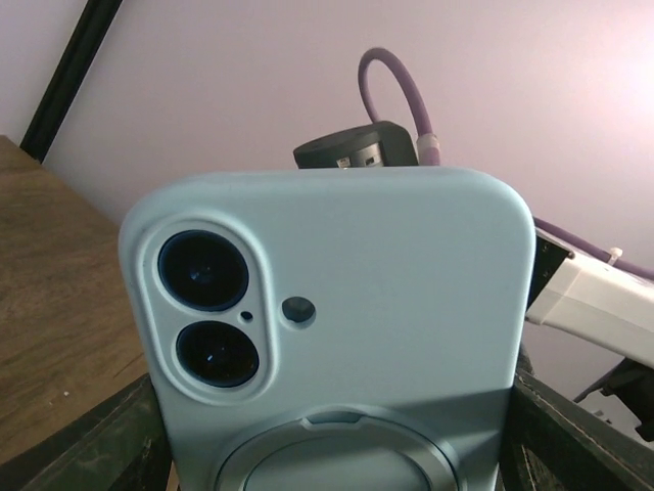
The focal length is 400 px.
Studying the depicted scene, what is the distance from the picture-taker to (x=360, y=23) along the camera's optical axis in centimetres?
59.5

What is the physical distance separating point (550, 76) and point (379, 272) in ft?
2.047

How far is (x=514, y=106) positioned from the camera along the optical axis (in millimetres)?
575

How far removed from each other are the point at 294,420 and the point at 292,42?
650 mm

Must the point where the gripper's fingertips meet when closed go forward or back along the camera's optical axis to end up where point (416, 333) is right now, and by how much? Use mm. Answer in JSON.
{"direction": "back", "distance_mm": 21}

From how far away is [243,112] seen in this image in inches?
25.88

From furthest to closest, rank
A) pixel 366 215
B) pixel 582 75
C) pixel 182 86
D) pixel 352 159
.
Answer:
pixel 182 86
pixel 582 75
pixel 352 159
pixel 366 215

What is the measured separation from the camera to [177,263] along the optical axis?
7.1cm

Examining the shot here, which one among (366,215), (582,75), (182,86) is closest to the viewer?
(366,215)

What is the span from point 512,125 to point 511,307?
1.936ft

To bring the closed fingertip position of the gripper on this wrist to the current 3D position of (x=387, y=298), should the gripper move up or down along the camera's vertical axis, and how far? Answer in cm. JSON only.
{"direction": "up", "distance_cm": 2.6}

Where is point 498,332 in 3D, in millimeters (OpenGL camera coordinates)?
(31, -16, -75)

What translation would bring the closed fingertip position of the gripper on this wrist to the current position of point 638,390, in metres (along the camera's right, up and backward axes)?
(0.269, -0.089, -0.252)

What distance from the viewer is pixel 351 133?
23.7 cm

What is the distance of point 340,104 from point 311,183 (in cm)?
60.1

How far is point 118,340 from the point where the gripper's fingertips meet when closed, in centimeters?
48.1

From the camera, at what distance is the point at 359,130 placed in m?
0.240

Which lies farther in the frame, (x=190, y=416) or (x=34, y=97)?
(x=34, y=97)

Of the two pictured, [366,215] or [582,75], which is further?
[582,75]

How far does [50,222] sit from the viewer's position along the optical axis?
1.888 ft

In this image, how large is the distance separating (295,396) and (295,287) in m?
0.023

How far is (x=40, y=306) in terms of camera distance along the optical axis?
45.5 cm

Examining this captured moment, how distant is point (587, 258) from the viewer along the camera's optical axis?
0.858ft

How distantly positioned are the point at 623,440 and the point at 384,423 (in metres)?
0.040

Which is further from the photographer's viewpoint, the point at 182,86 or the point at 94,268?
the point at 182,86

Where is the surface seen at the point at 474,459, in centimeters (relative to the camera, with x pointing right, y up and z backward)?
(3.1, -4.5, -8.5)

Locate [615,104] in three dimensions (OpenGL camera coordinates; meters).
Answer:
(0.396, 0.200, -0.550)
